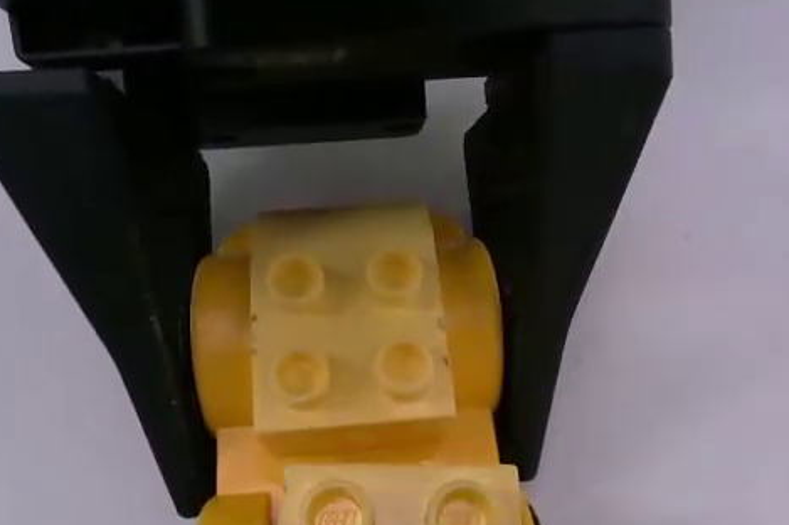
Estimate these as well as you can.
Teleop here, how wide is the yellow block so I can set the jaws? 1.2 inches
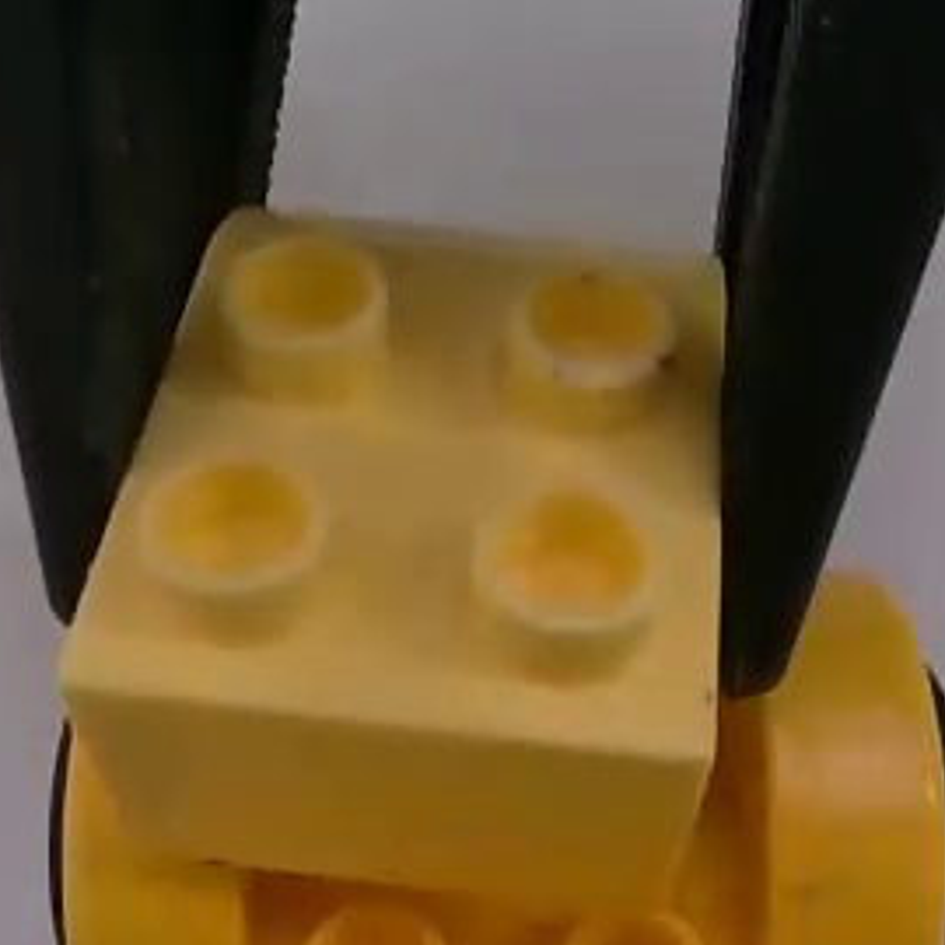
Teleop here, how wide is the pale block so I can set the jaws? 1.2 inches
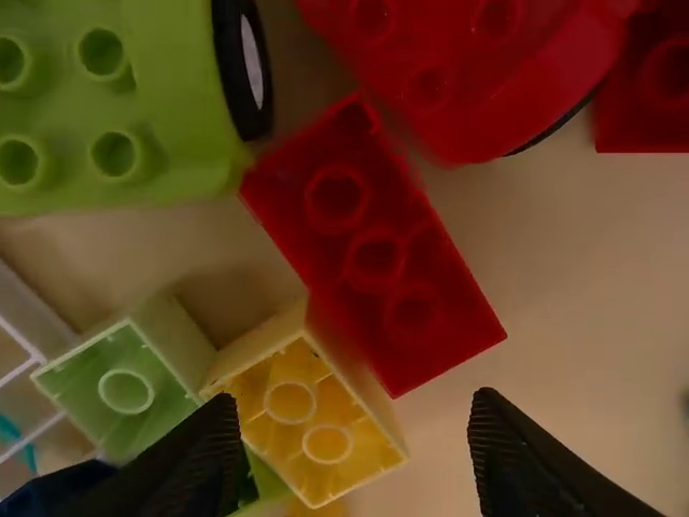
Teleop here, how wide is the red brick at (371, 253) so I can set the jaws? 1.3 inches
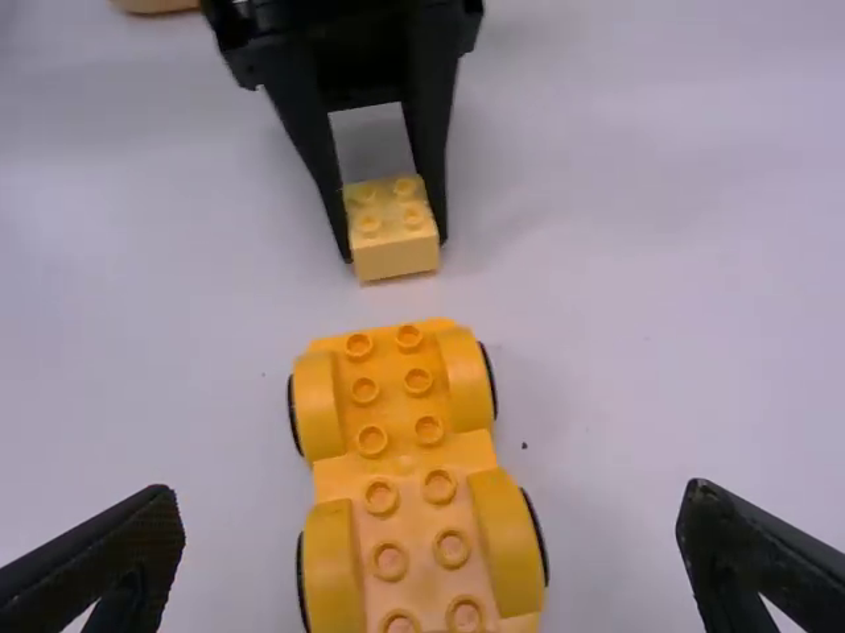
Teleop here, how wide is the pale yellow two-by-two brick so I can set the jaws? 1.3 inches
